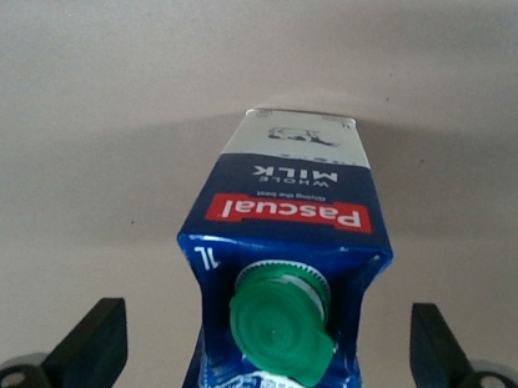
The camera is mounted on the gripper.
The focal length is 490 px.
wrist-cam vertical offset from the tool axis to the green cap at x=280, y=302: Up 19 mm.
side offset from the gripper to the green cap at x=280, y=302: Right 5 mm.
